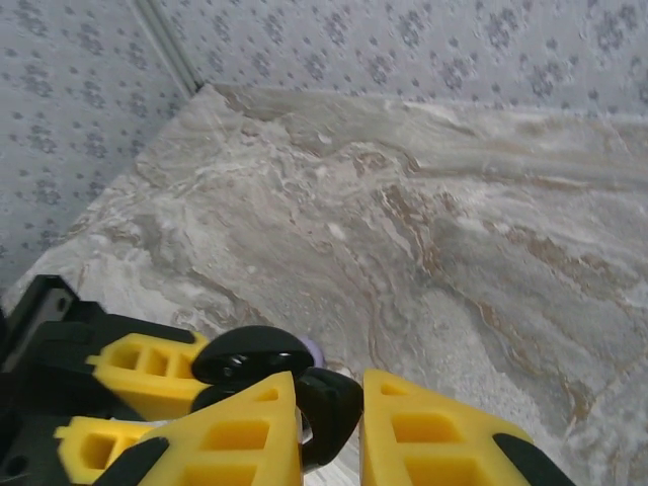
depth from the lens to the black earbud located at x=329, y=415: 3.5 in
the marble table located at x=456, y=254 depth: 16.8 in
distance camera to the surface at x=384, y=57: 23.0 in
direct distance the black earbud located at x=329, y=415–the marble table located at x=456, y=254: 14.4 in
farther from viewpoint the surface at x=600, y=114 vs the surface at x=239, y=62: The surface at x=239, y=62
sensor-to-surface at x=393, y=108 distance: 23.6 in
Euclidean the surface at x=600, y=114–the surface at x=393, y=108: 10.6 in
